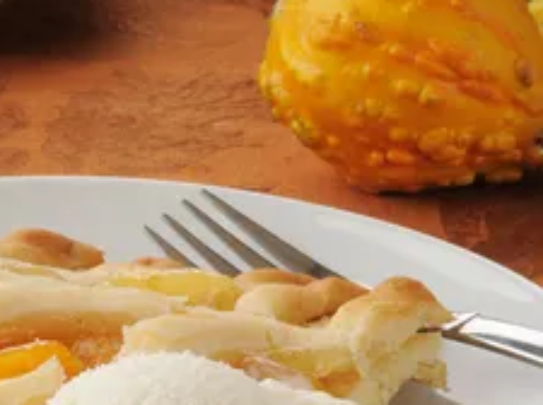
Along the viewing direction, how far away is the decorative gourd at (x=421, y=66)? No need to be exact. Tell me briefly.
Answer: The decorative gourd at (x=421, y=66) appears at a camera distance of 61 centimetres.
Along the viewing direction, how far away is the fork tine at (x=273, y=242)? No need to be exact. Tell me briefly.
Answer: The fork tine at (x=273, y=242) appears at a camera distance of 56 centimetres.
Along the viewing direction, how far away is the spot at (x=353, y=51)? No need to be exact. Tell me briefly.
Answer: The spot at (x=353, y=51) appears at a camera distance of 62 centimetres.
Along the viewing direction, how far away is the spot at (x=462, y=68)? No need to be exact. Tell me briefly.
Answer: The spot at (x=462, y=68) appears at a camera distance of 61 centimetres.
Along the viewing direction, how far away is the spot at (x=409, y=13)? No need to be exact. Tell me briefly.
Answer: The spot at (x=409, y=13) appears at a camera distance of 61 centimetres.
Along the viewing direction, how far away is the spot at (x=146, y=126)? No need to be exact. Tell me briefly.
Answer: The spot at (x=146, y=126) appears at a camera distance of 69 centimetres.
